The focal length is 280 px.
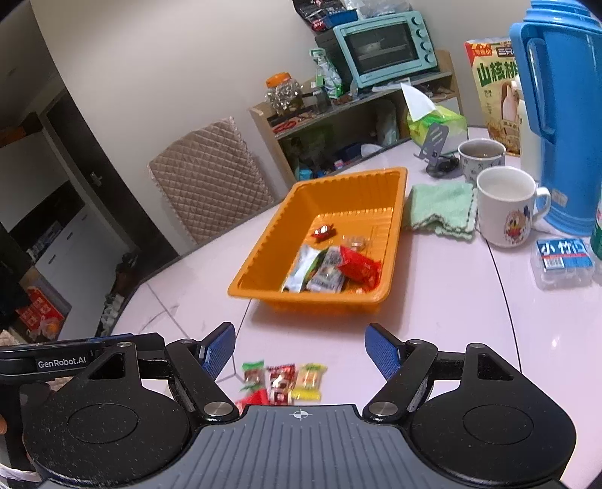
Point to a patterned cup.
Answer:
(481, 156)

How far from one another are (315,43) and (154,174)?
0.984 metres

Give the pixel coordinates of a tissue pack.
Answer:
(562, 256)

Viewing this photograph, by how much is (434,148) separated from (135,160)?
52.66 inches

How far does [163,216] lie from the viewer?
138.7 centimetres

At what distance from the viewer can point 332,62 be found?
103.2 cm

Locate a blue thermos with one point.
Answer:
(556, 112)

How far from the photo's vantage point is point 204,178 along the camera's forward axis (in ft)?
3.674

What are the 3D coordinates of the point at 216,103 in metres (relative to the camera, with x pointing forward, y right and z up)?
(1.152, -0.401, 0.746)

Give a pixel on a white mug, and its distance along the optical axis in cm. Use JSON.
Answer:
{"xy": [505, 210], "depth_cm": 26.2}

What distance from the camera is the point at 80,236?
214.7cm

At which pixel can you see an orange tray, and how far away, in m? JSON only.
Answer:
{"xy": [260, 259], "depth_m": 0.416}

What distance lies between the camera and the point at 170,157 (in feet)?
3.435

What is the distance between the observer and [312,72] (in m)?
1.153

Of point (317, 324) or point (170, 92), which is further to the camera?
point (170, 92)

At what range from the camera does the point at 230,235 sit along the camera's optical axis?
0.631 meters

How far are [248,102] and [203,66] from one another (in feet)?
0.972

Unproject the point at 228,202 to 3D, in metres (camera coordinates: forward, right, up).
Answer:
(1.195, -0.318, 0.253)

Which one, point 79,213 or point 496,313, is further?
point 79,213

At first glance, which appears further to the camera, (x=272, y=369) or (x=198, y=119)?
(x=198, y=119)

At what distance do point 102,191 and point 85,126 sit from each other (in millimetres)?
790

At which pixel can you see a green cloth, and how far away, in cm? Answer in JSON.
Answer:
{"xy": [440, 209], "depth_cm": 37.5}

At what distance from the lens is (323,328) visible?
0.349 meters
